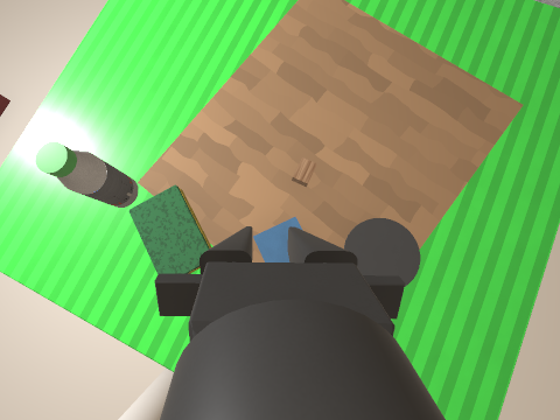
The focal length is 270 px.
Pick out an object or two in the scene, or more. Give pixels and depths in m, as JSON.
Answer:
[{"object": "coaster", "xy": [384, 249], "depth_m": 0.353}, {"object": "sponge", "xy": [170, 232], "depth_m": 0.318}, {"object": "bottle", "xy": [86, 174], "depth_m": 0.251}, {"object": "block", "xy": [303, 172], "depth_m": 0.354}]

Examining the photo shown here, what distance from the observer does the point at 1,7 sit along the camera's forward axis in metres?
1.339

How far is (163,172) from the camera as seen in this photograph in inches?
14.09

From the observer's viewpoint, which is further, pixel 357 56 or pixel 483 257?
pixel 357 56

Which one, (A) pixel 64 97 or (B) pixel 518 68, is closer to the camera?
(A) pixel 64 97

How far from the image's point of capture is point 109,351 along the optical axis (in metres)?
1.075

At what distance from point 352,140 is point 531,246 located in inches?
9.65

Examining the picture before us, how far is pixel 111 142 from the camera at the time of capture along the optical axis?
1.185 ft

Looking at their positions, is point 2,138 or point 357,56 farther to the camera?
point 2,138

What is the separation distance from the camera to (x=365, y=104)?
1.287 ft

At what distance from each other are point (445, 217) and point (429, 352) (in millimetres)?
161

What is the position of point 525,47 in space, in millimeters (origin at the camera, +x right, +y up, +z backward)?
(331, 224, -421)

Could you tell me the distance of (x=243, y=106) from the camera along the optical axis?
382 mm

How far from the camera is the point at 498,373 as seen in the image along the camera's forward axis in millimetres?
341

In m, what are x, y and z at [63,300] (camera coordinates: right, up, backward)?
(-0.279, -0.116, -0.320)

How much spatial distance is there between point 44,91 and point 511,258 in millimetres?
1858

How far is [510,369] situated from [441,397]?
0.084 metres

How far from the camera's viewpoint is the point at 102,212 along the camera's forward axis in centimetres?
34.3
